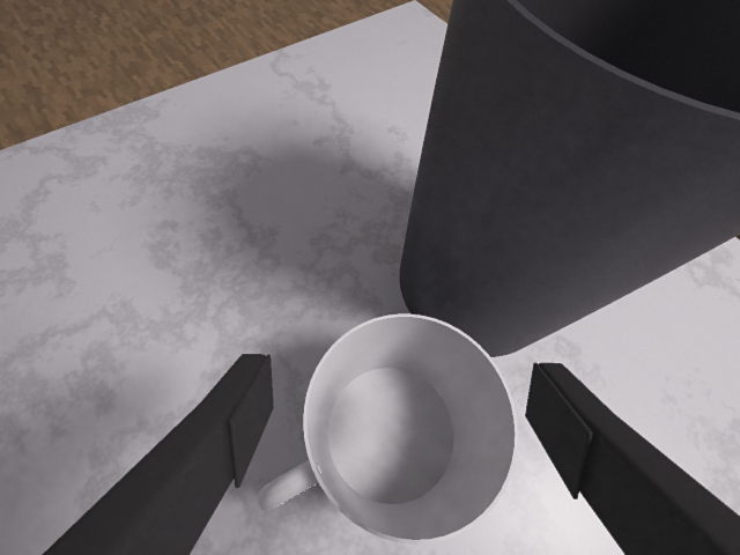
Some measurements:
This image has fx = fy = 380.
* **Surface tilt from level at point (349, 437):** 0°
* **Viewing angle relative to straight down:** 28°
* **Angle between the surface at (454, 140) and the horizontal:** 88°
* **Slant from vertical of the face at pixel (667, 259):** 2°
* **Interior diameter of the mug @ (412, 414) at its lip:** 0.09 meters
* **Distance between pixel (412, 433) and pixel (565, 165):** 0.18 meters
